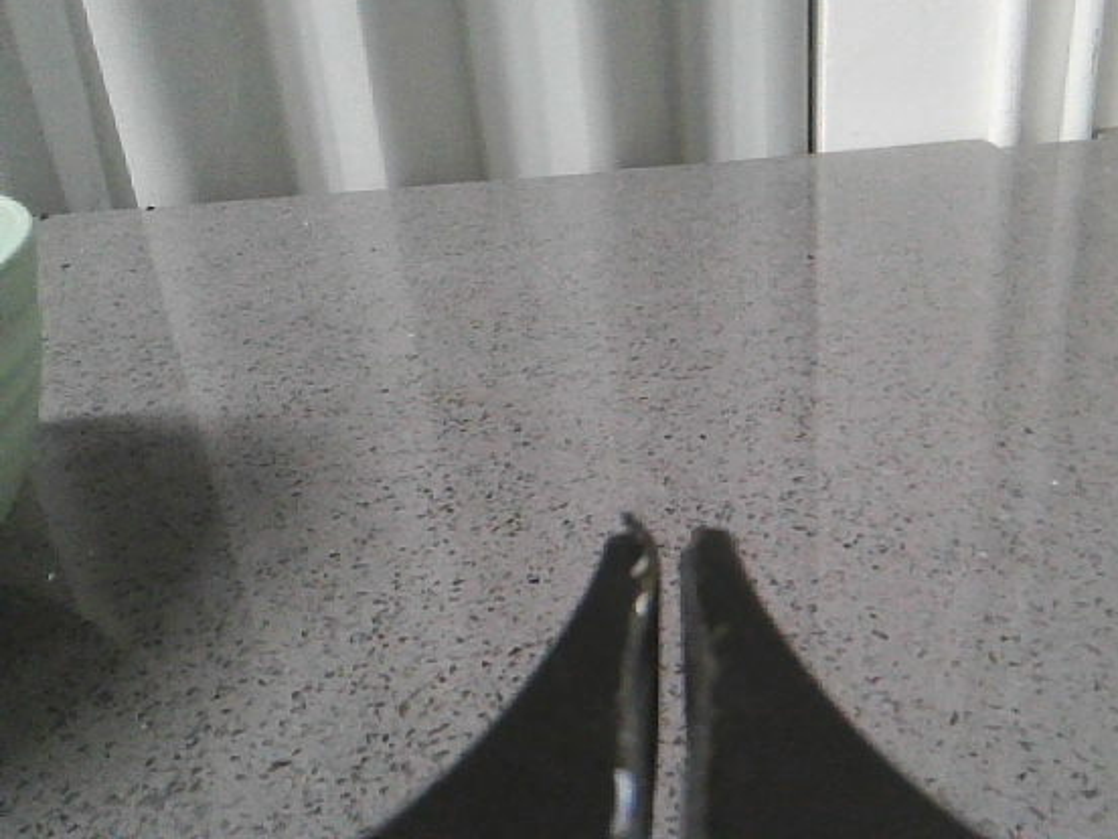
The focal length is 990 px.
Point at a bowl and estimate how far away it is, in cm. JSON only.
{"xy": [13, 353], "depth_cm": 23.8}
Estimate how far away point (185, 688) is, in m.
0.24
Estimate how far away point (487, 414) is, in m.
0.35
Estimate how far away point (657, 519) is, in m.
0.29
